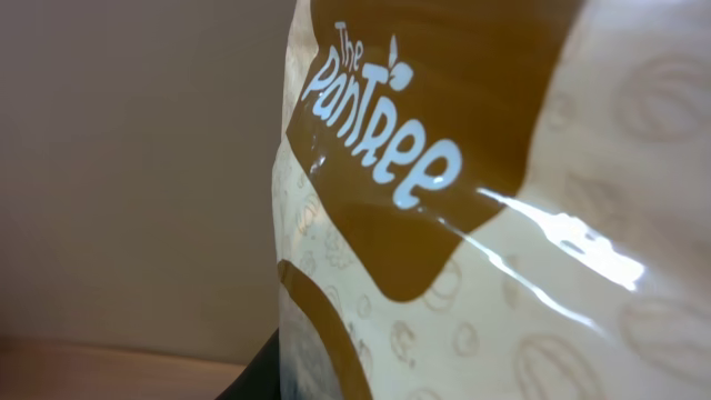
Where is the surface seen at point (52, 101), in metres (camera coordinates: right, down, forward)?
(-0.324, -0.105, 0.386)

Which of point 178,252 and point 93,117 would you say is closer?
point 93,117

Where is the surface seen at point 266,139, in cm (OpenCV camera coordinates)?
(-8.5, -5.9, 35.6)

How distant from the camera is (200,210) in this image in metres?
0.402

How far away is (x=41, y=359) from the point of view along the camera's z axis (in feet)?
1.593

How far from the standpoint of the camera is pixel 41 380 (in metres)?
0.454

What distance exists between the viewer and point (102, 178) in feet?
1.350

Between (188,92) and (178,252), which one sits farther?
(178,252)

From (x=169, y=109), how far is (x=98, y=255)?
0.233 meters

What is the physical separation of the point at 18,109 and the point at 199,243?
9.76 inches

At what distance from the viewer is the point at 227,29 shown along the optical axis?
1.062 feet

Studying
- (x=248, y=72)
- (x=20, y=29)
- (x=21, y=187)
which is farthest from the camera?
(x=21, y=187)

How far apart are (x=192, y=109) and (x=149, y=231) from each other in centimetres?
16.7

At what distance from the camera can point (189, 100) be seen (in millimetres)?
356

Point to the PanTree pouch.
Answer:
(501, 222)

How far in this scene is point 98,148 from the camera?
0.398m

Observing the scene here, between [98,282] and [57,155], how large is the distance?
0.174 m

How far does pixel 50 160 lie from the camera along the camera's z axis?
0.416 meters
